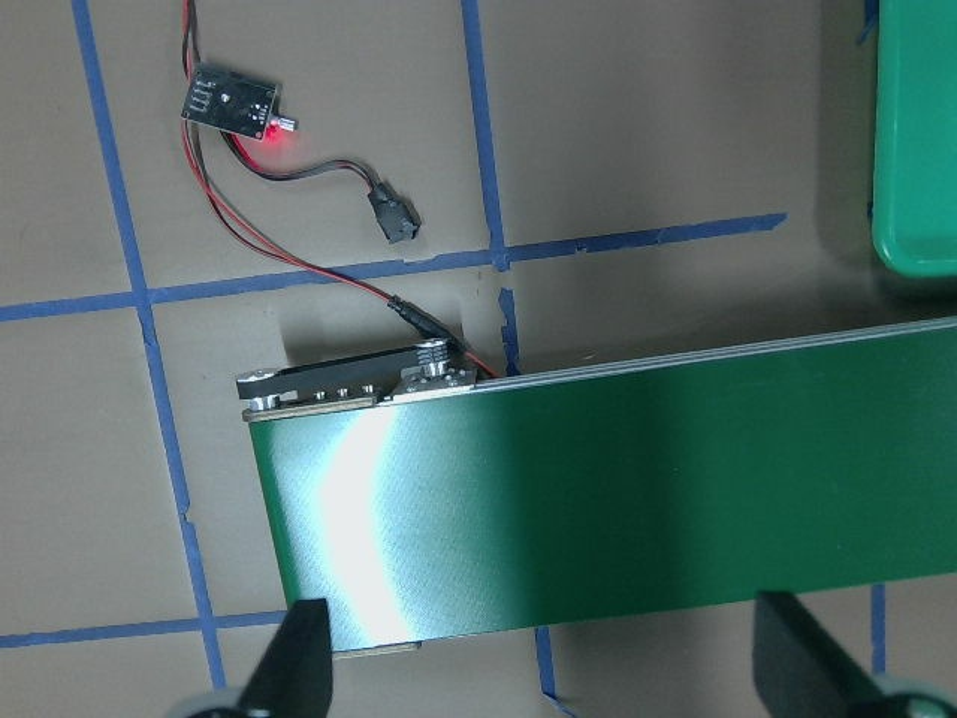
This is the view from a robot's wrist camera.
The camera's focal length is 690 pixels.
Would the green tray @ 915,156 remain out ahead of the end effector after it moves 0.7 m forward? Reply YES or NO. NO
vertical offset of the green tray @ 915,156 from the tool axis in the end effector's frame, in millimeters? up: 155 mm
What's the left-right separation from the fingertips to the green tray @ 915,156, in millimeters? right: 258 mm
